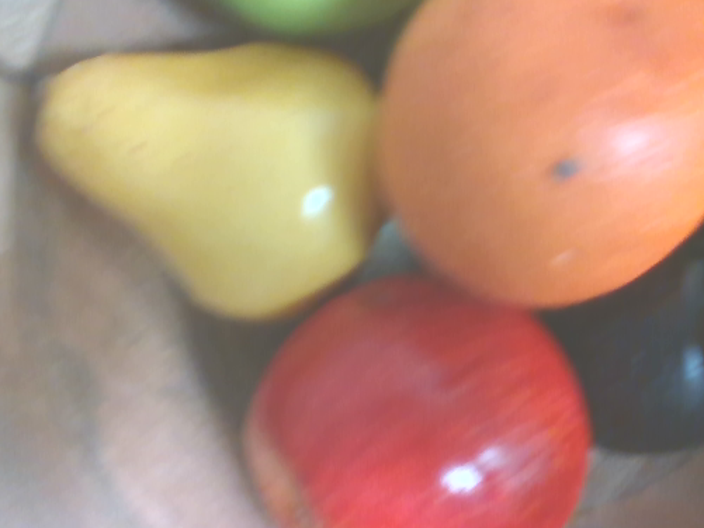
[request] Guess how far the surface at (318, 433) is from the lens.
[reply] 7.2 in
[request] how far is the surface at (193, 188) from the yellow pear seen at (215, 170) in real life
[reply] 0.3 in
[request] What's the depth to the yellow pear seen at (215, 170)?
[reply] 7.7 in
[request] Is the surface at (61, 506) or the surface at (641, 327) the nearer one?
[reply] The surface at (641, 327)
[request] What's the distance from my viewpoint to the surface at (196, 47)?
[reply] 8.9 in
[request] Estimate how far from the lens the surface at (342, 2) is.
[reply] 7.9 in
